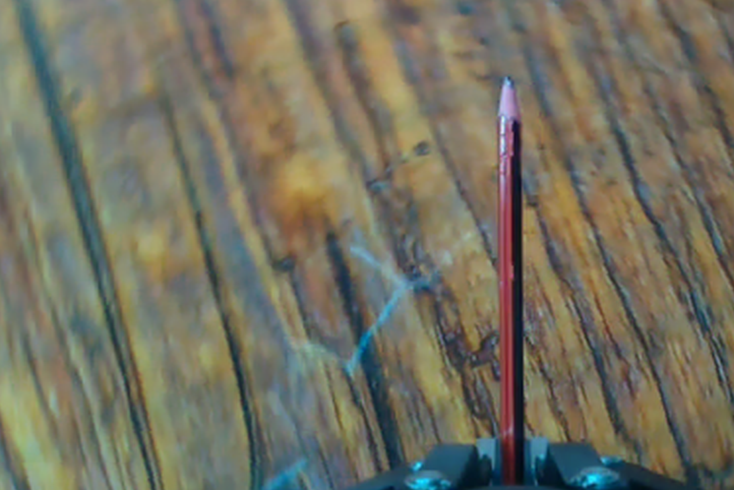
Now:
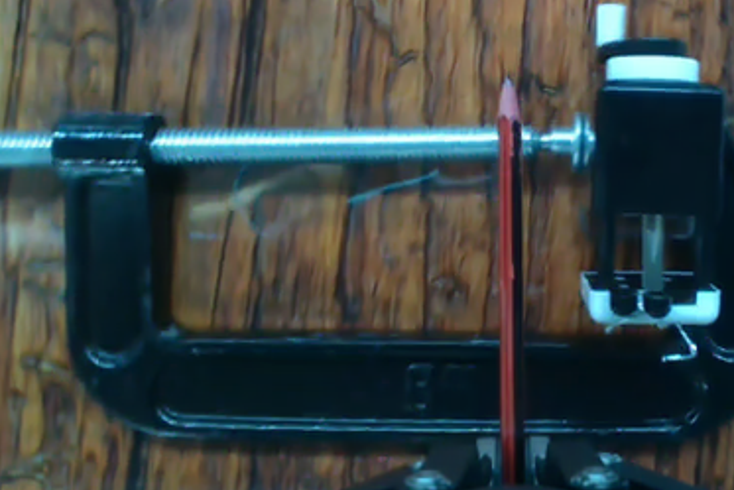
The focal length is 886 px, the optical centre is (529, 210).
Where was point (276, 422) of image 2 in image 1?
out of view
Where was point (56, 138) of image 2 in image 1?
out of view
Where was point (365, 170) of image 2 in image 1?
out of view
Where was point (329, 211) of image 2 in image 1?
out of view
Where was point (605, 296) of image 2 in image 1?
out of view
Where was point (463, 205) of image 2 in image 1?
out of view
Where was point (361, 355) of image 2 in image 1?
out of view
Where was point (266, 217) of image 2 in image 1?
out of view
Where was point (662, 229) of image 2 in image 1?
out of view
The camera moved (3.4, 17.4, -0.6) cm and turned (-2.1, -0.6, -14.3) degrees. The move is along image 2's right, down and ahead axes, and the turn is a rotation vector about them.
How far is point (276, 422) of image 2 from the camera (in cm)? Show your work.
Match in image 1: out of view, so can't triangulate
Depth ~ 37.6 cm
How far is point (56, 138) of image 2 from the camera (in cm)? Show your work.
Match in image 1: out of view, so can't triangulate
Depth ~ 35.4 cm
